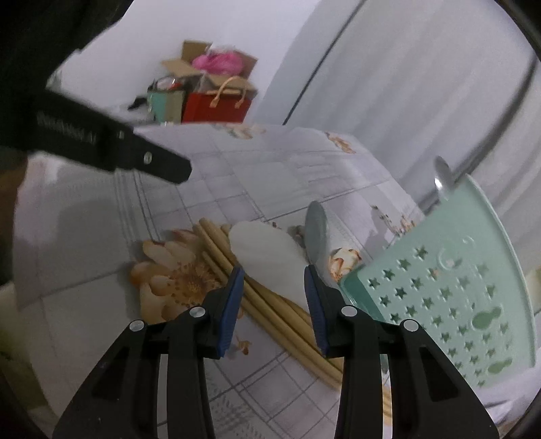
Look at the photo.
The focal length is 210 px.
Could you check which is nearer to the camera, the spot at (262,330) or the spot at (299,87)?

spot at (262,330)

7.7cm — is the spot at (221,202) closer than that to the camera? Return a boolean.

False

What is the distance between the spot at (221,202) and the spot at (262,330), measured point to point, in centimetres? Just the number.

11.4

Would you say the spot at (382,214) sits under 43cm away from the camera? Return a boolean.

True

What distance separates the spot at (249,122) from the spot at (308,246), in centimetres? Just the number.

111.0

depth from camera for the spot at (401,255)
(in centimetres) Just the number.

13.2

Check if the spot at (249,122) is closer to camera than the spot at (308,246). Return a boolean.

False

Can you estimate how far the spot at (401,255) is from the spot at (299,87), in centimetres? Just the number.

123.8

